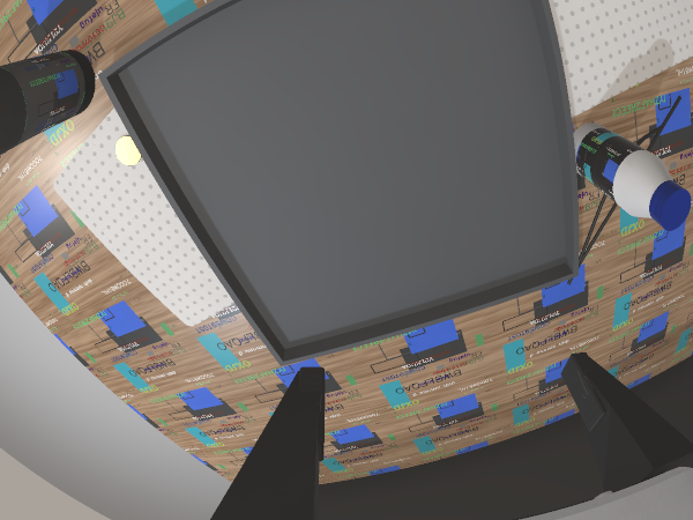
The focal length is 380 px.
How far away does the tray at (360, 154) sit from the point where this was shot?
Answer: 26.9 cm
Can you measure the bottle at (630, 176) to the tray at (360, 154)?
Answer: 19.1 cm
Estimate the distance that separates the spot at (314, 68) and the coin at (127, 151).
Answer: 16.1 cm
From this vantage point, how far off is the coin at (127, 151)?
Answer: 25.9 cm
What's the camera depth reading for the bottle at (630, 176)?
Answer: 19.6 cm
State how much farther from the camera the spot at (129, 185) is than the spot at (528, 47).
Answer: 5.6 cm
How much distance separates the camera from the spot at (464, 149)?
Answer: 26.7 cm
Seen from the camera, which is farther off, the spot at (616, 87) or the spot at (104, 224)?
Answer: the spot at (104, 224)
